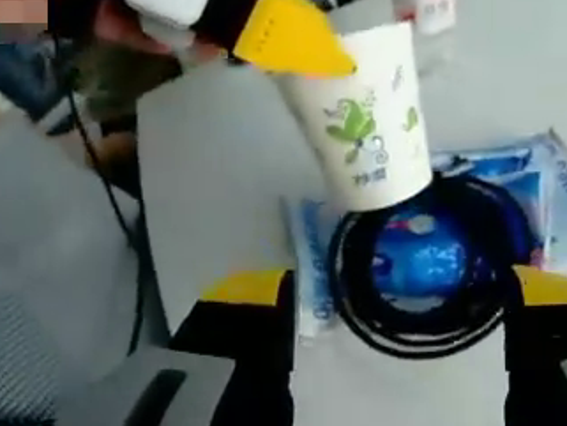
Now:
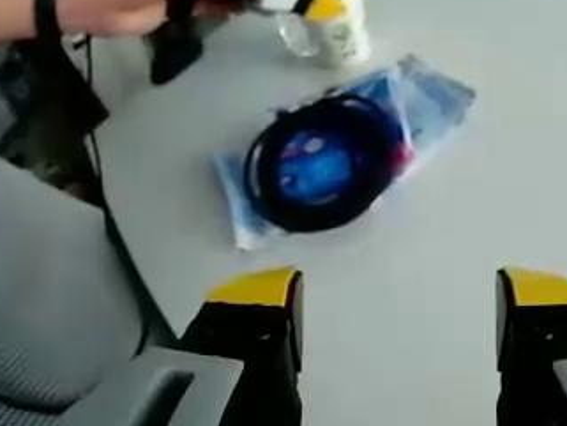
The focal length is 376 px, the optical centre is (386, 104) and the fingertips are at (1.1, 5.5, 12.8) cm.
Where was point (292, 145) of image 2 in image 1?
[393, 220]
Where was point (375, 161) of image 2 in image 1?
[498, 269]
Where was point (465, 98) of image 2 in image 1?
out of view
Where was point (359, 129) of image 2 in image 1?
[483, 224]
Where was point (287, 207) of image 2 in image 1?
[374, 304]
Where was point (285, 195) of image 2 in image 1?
[374, 285]
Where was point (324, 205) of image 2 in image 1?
[423, 315]
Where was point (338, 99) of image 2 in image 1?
[462, 179]
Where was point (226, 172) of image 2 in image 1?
[301, 226]
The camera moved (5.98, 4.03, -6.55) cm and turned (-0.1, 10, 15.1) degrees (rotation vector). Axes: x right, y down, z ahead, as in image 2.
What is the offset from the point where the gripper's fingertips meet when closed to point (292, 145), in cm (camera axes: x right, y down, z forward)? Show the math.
In image 1: (393, 220)
Lens distortion: small
With the camera's turn undone = (393, 220) rotated by (0.1, -10, -15.1) degrees = (358, 223)
Disparity in y = 223 − 145 = 78 px
Pixels from centre = 223 − 104 = 119 px
Depth = (focal length × move down − pixels from centre × move ahead) ÷ disparity = (376 × 4.03 − 119 × (-6.55)) ÷ 78 = (1515.28 − (-779.45)) ÷ 78 = 2294.73 ÷ 78 = 29.4 cm
Right of the camera ≈ -7.6 cm
Down from the camera ≈ 3.3 cm
Offset = (right, down, depth) − fingertips = (-7.6, 3.3, 29.4) − (1.1, 5.5, 12.8) = (-8.7, -2.2, 16.6) cm
Is that point where the fingertips would close? no
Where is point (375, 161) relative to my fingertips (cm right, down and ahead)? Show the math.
In image 1: (498, 269)
Lens distortion: too large to triangulate
Depth by eye ≈ 26.9 cm
Right of the camera = (x − centre x) × depth ÷ focal length = (375 − 386) × 26.9 ÷ 376 = -0.8 cm
Down from the camera = (y − centre y) × depth ÷ focal length = (161 − 104) × 26.9 ÷ 376 = 4.1 cm
Offset = (right, down, depth) − fingertips = (-0.8, 4.1, 26.9) − (1.1, 5.5, 12.8) = (-1.9, -1.4, 14.1) cm
Is that point where the fingertips would close? no
